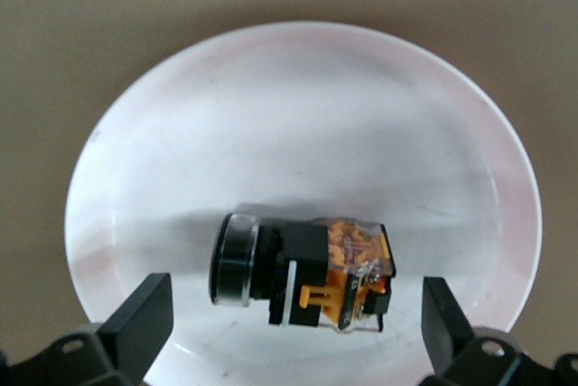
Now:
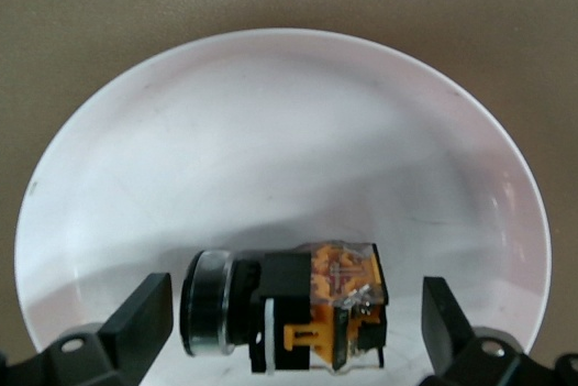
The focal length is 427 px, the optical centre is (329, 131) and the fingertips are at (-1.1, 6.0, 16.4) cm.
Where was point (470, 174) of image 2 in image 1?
[477, 167]
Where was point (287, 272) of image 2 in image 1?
[306, 240]
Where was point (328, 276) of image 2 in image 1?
[342, 247]
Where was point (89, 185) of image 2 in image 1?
[140, 141]
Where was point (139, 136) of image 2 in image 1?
[190, 102]
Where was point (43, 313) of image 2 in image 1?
[86, 265]
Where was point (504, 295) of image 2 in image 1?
[494, 281]
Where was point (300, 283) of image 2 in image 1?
[319, 250]
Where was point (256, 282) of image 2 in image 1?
[280, 245]
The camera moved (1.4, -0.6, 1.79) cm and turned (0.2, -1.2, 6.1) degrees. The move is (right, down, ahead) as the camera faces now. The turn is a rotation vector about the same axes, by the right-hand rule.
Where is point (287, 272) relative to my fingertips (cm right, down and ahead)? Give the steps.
Match in image 1: (306, 240)
Lens distortion: small
Corrected for the turn = (306, 240) rotated by (-0.2, 1.2, -6.1) degrees = (327, 243)
Disparity in x = 327 - 287 = 40 px
Pixels from centre = 327 - 329 = -2 px
Depth = (focal length × move right - pixels from centre × move ahead) / disparity = (427 × 1.4 - (-2) × 1.79) / 40 = (597.8 - (-3.58)) / 40 = 601.38 / 40 = 15.0 cm
Right of the camera = (x - centre x) × depth / focal length = (287 - 329) × 15.0 / 427 = -1.5 cm
Down from the camera = (y - centre y) × depth / focal length = (272 - 131) × 15.0 / 427 = 5.0 cm
From the fingertips = (right, down, depth) - fingertips = (-1.5, 5.0, 15.0) - (-1.1, 6.0, 16.4) = (-0.4, -1.0, -1.4) cm
Between the fingers? maybe
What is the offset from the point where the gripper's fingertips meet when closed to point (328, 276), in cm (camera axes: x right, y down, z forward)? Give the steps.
Match in image 1: (342, 247)
Lens distortion: small
Corrected for the turn = (342, 247) rotated by (-0.2, 1.2, -6.1) degrees = (363, 246)
Disparity in x = 363 - 328 = 35 px
Pixels from centre = 363 - 329 = 34 px
Depth = (focal length × move right - pixels from centre × move ahead) / disparity = (427 × 1.4 - 34 × 1.79) / 35 = (597.8 - 60.86) / 35 = 536.94 / 35 = 15.3 cm
Right of the camera = (x - centre x) × depth / focal length = (328 - 329) × 15.3 / 427 = 0.0 cm
Down from the camera = (y - centre y) × depth / focal length = (276 - 131) × 15.3 / 427 = 5.2 cm
From the fingertips = (right, down, depth) - fingertips = (0.0, 5.2, 15.3) - (-1.1, 6.0, 16.4) = (1.1, -0.8, -1.1) cm
Between the fingers? yes
